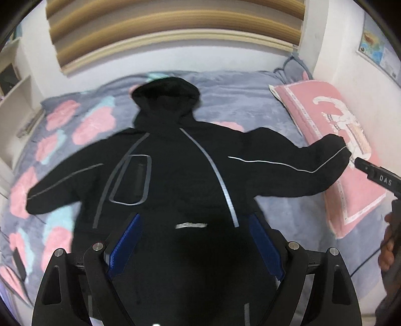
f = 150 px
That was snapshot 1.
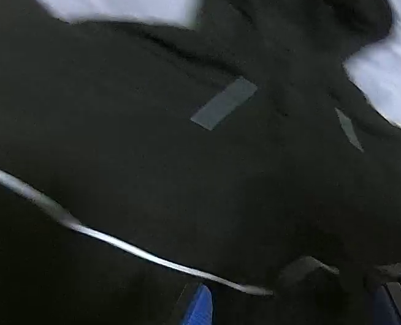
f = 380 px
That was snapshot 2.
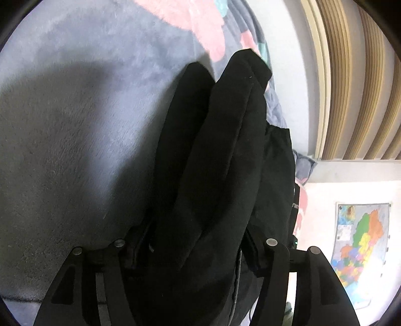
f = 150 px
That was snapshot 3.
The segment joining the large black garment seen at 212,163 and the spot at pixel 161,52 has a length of 0.098 meters.
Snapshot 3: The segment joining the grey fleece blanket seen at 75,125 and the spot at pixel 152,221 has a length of 0.075 meters.
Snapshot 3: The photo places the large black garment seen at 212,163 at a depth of 0.086 meters.
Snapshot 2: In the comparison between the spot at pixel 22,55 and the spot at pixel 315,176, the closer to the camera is the spot at pixel 22,55.
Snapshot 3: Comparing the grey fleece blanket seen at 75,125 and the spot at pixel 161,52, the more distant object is the spot at pixel 161,52.
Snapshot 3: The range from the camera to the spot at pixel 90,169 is 0.069 meters.
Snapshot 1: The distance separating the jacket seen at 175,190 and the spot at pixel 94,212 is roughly 0.232 meters.
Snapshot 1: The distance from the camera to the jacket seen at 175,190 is 0.378 meters.
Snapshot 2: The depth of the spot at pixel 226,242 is 0.240 meters.
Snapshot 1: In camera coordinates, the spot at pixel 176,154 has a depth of 0.433 meters.
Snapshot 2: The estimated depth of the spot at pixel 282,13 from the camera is 0.368 meters.
